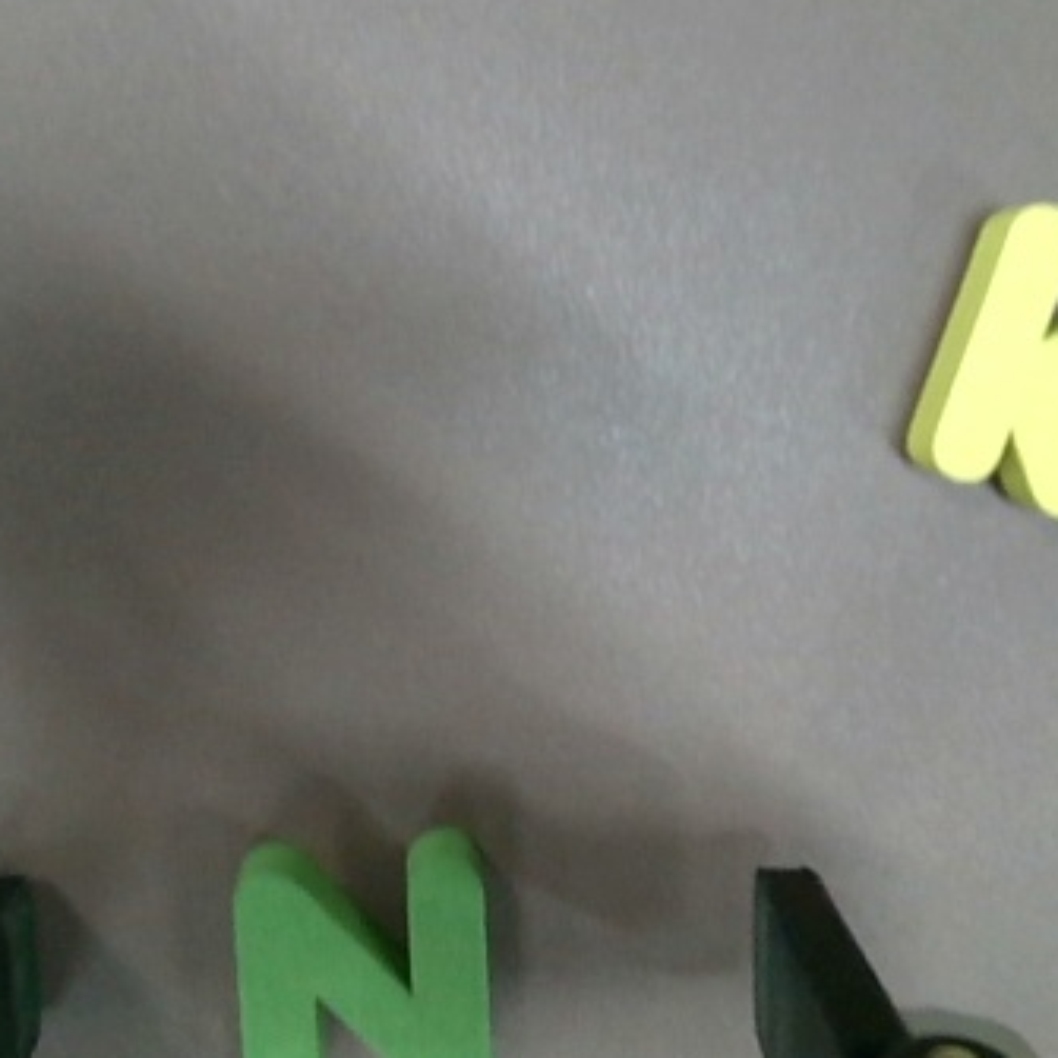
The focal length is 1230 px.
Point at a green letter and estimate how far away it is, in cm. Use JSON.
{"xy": [314, 958], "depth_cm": 14.1}
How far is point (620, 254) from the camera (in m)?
0.14
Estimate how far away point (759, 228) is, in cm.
14.5
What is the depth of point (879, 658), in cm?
15.2
